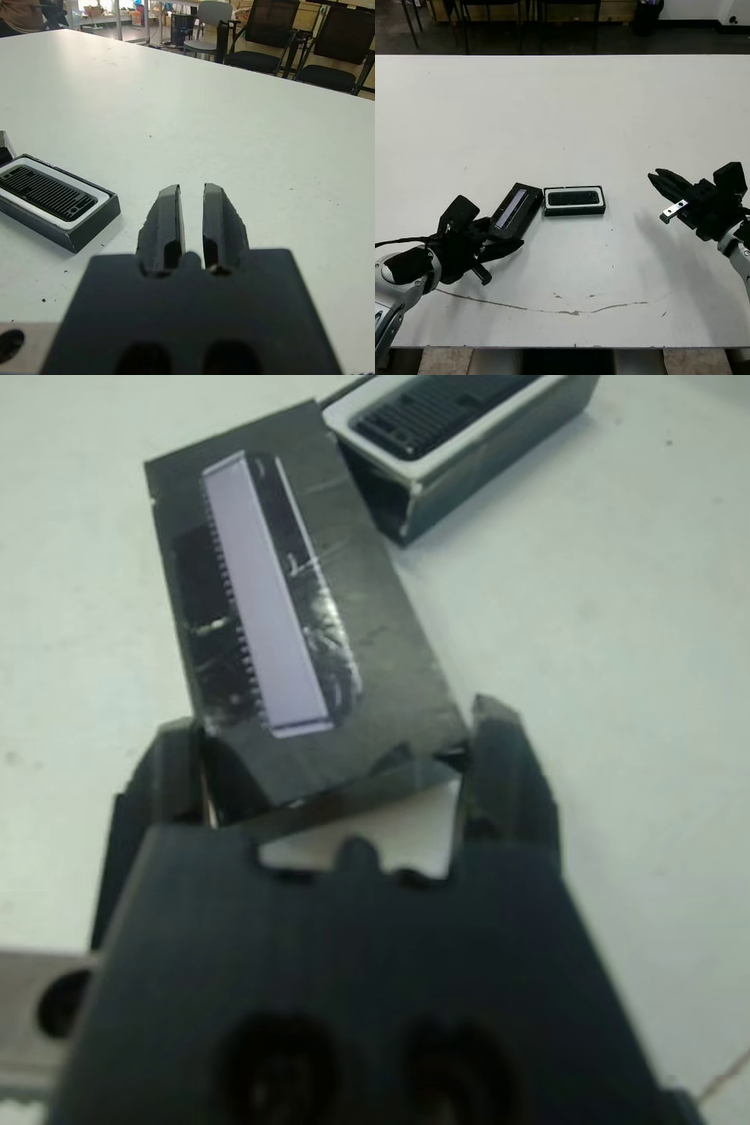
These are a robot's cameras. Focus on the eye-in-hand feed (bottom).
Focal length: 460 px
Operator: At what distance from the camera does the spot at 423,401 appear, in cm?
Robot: About 15 centimeters.
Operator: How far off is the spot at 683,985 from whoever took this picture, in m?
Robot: About 0.11 meters.
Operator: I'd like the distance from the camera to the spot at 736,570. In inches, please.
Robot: About 6 inches.
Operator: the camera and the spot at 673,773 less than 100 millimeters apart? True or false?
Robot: False.
